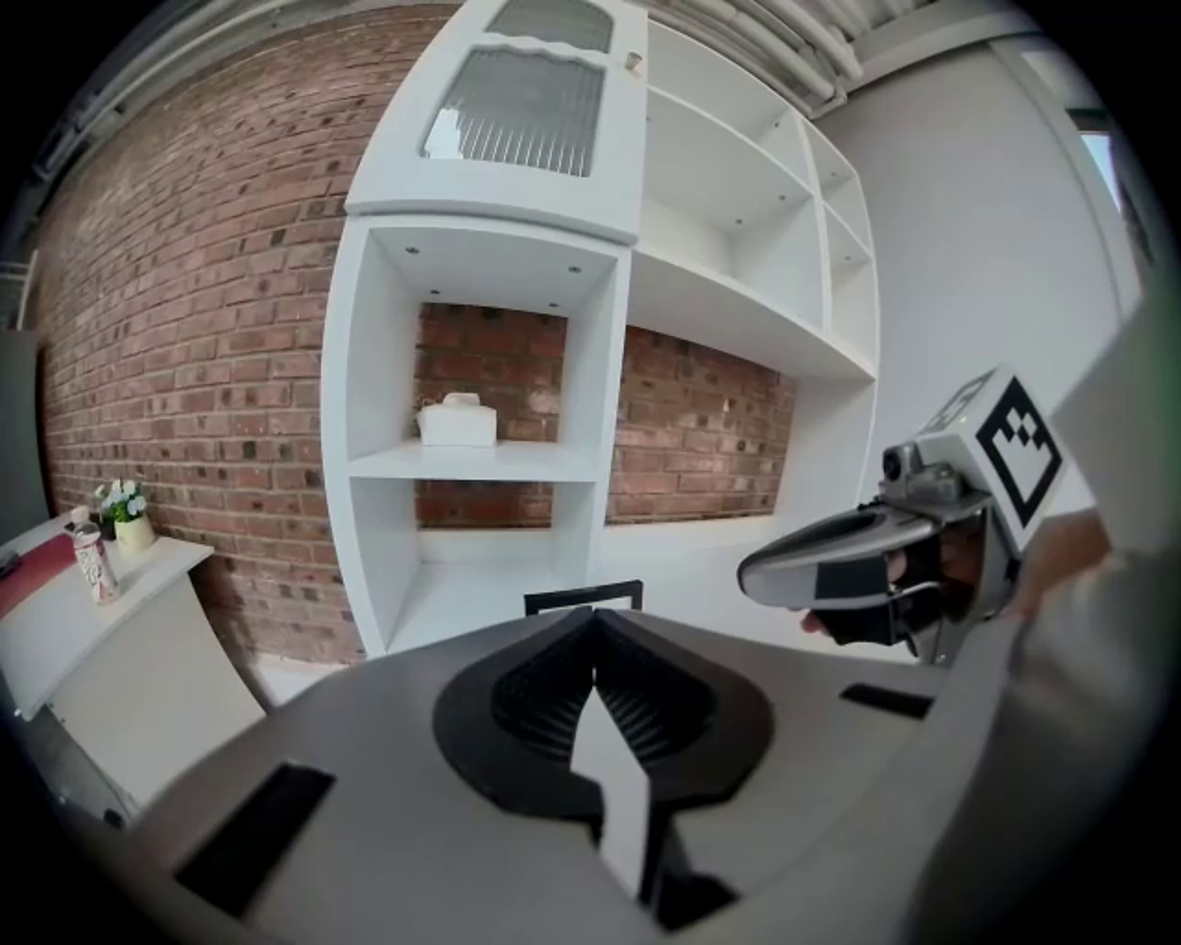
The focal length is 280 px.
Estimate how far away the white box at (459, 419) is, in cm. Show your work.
Actual span: about 10.7 cm
Edge pixels: (417, 419), (497, 419)
Span in the image = 497 - 417 = 80 px
Depth = focal length * actual span / span in the image = 280 * 10.7 / 80 = 37.5 cm
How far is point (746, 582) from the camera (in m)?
0.14
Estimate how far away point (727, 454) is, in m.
0.78
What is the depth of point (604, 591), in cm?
32.6
